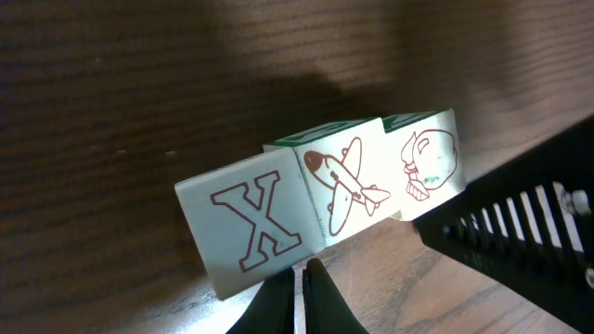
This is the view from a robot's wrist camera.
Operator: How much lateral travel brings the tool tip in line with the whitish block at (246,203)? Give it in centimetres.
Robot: Something like 1.2 centimetres to the left.
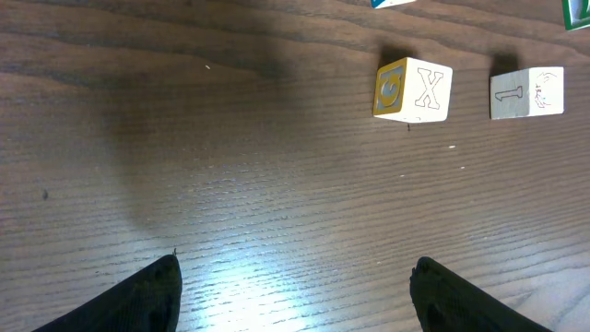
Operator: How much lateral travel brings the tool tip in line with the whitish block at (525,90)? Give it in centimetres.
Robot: Something like 14.6 centimetres to the right.
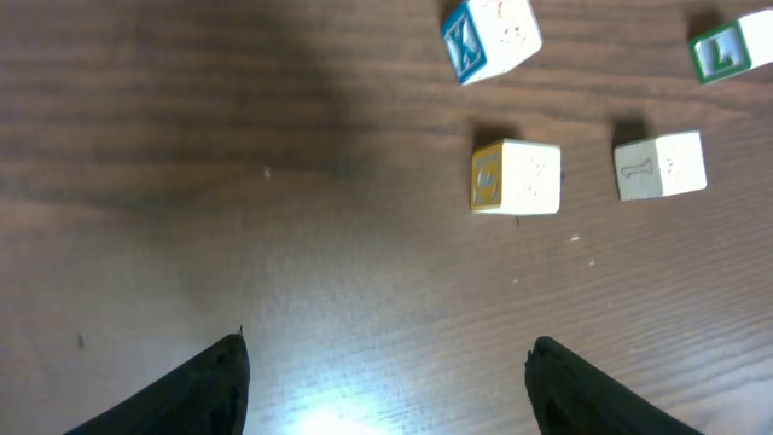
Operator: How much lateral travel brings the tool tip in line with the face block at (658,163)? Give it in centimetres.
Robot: Something like 13.9 centimetres to the right.
